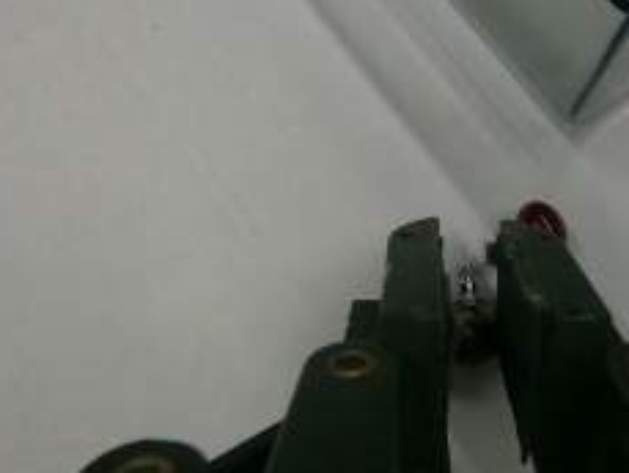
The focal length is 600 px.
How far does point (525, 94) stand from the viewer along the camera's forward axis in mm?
120

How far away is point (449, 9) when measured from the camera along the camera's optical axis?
12.8cm

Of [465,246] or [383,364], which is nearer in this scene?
[383,364]

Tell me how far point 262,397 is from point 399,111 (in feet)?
0.205

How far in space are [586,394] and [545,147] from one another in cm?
6.1

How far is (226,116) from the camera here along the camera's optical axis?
0.128 m

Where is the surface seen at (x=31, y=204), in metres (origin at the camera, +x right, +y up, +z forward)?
(-0.055, 0.006, 0.128)

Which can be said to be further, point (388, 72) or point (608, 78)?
point (388, 72)

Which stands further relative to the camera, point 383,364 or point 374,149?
point 374,149

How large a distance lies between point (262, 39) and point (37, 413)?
0.278 ft

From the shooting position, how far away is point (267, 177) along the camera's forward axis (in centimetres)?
12.3

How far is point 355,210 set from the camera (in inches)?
4.64

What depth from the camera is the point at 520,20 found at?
0.328ft

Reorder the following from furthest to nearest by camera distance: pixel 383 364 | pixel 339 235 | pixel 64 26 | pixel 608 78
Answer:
pixel 64 26
pixel 339 235
pixel 608 78
pixel 383 364

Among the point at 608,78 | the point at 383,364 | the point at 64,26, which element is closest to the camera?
the point at 383,364

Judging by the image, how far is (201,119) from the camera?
12.8 centimetres

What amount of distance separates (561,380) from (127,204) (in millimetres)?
90

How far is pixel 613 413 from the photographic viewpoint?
0.206ft

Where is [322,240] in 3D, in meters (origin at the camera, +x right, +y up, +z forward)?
(0.002, -0.001, 0.117)

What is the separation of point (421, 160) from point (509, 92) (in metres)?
0.024

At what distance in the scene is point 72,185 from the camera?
128 mm

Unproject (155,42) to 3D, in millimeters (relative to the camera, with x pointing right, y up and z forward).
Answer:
(-33, 42, 135)

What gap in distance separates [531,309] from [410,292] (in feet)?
0.052
